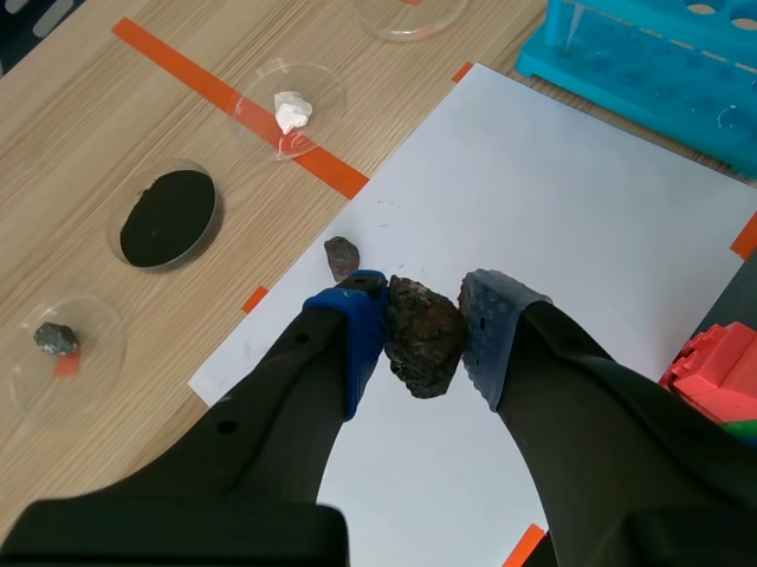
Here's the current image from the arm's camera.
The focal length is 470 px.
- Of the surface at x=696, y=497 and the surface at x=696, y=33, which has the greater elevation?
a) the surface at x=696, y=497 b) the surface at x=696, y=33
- a
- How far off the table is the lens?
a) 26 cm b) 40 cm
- a
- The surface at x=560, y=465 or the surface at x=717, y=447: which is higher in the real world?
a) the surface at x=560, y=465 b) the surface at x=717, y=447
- b
